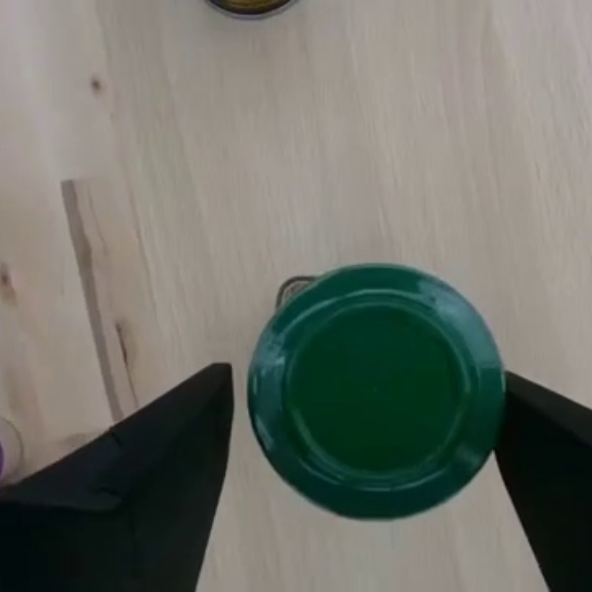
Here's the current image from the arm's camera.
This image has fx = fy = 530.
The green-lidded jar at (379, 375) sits 1.9 centimeters from the gripper's fingertips.
